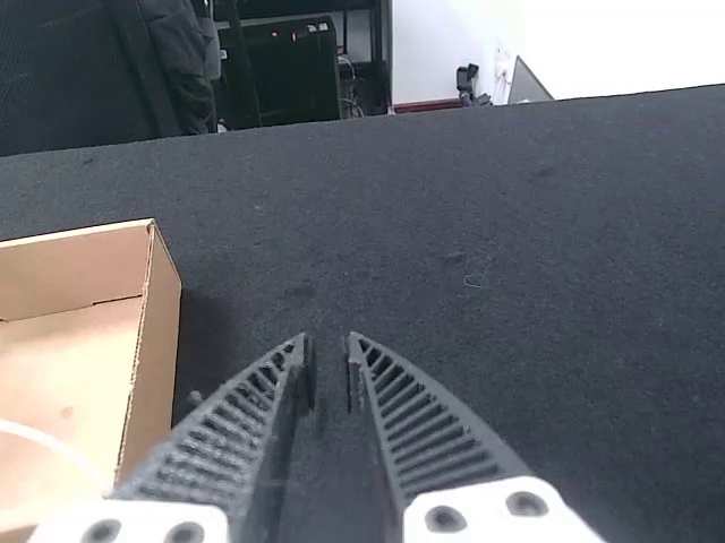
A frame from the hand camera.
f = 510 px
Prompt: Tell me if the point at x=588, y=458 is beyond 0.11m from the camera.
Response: Yes

